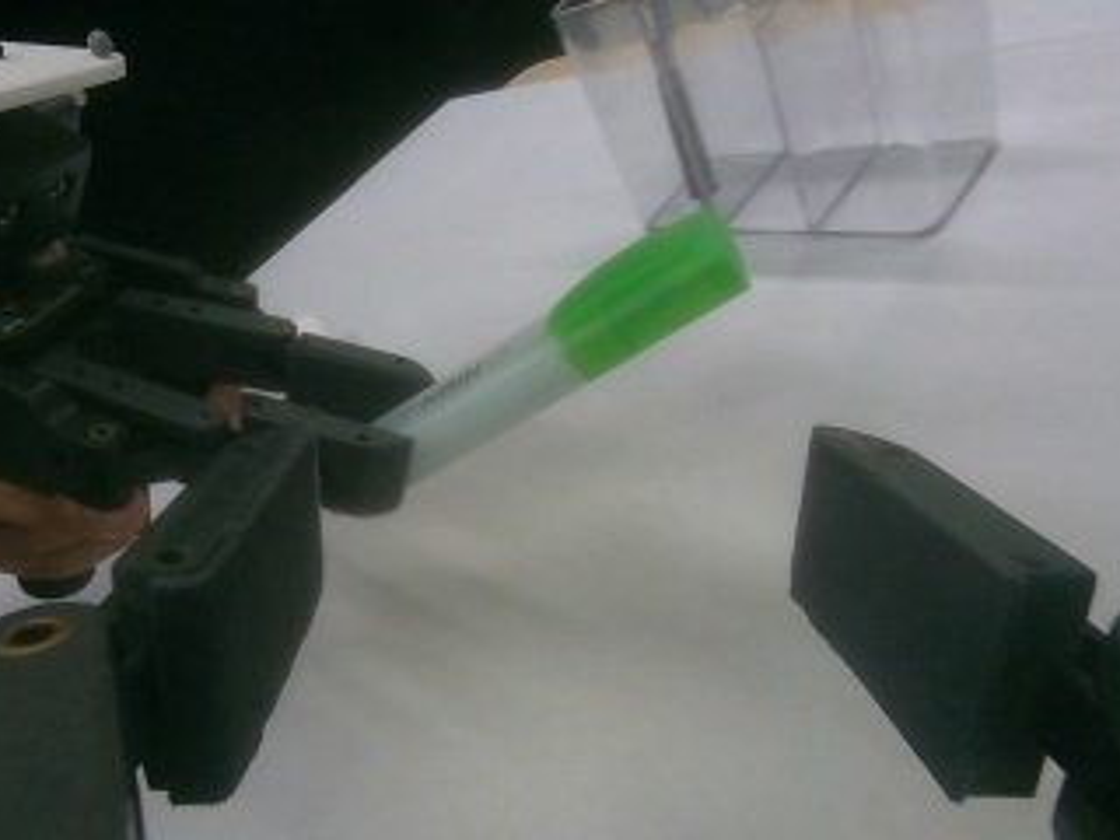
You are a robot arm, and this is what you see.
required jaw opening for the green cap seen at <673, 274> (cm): 2
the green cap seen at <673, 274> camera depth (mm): 159
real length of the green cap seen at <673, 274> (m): 0.04
